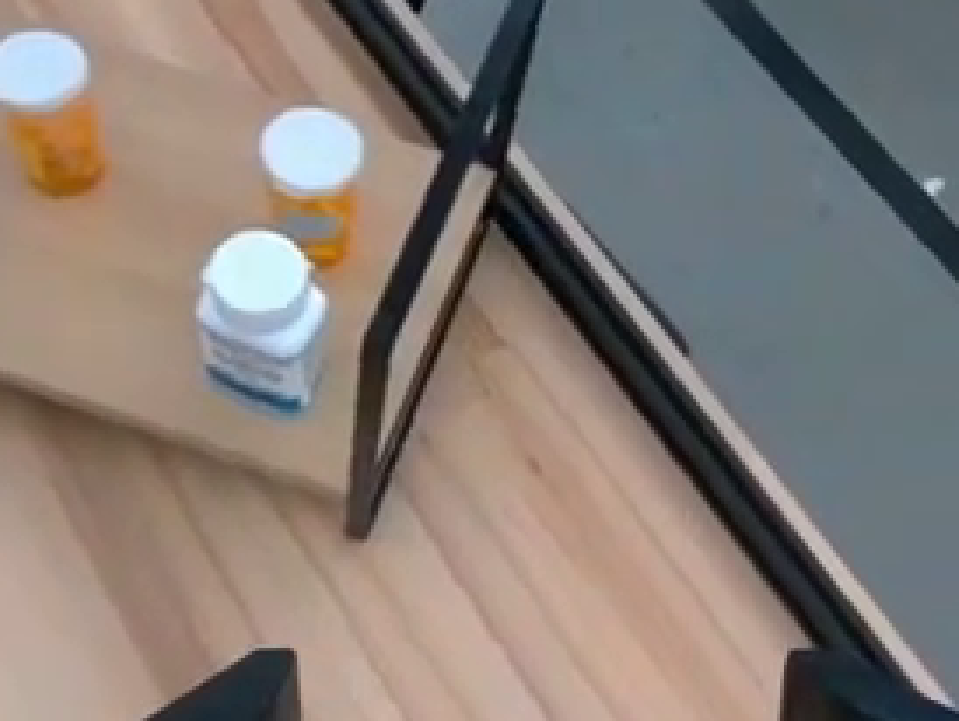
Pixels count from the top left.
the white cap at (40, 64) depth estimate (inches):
19.8
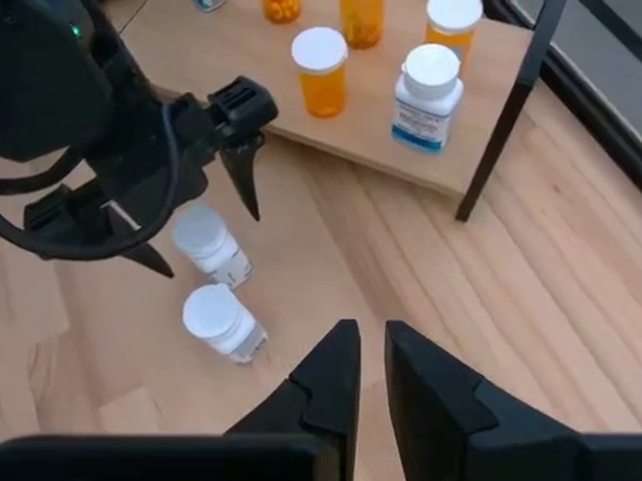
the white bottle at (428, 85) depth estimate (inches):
13.1
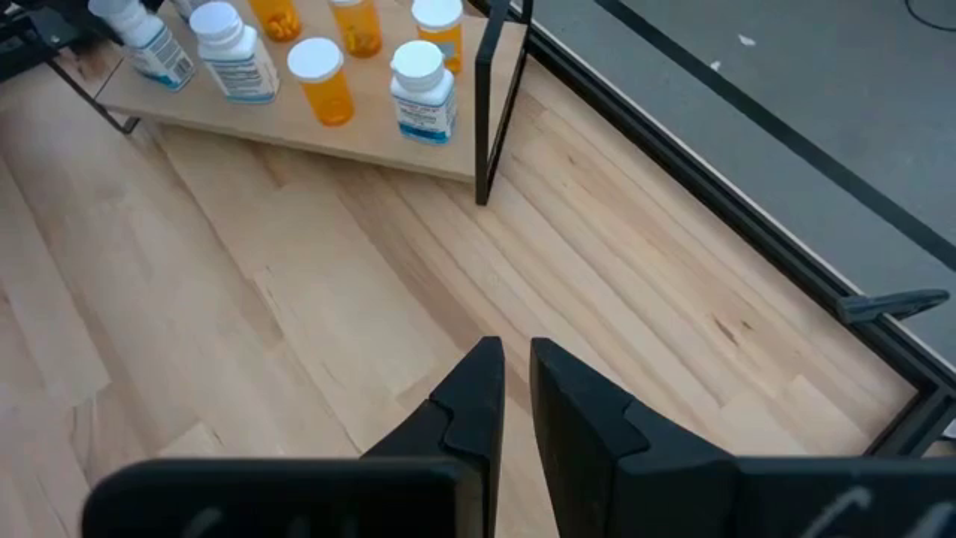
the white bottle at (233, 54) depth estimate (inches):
16.4
